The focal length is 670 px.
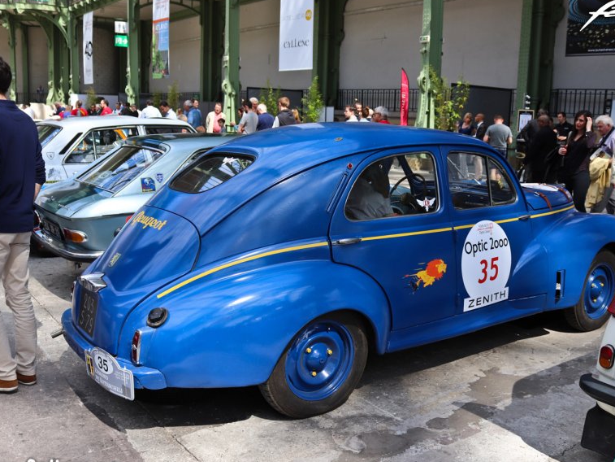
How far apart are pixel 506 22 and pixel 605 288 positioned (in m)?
14.8

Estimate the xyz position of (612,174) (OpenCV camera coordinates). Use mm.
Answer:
(4001, -740, 8613)

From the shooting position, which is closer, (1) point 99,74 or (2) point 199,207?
(2) point 199,207

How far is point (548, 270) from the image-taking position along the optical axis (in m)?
5.18

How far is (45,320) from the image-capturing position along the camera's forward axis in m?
6.16

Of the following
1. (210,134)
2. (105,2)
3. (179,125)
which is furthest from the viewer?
(105,2)

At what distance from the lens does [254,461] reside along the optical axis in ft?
11.9

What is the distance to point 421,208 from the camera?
465 cm

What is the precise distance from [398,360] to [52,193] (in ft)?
14.2

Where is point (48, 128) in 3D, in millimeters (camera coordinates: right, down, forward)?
(-3706, -1459, 9718)

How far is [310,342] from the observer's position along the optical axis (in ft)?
13.2

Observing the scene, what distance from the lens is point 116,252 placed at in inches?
173

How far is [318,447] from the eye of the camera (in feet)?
12.4

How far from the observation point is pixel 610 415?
11.4ft

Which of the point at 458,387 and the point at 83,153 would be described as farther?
the point at 83,153

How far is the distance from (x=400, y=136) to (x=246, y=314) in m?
1.79

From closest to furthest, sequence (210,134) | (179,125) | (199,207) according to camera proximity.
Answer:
(199,207) < (210,134) < (179,125)

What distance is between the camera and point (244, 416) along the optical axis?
13.7ft

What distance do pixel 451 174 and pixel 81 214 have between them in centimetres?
358

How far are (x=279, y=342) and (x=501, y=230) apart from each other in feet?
6.91

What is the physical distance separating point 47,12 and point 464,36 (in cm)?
2411

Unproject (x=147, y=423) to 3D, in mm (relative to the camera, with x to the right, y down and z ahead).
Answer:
(-970, 1167, 4085)

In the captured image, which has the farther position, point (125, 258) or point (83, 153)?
point (83, 153)
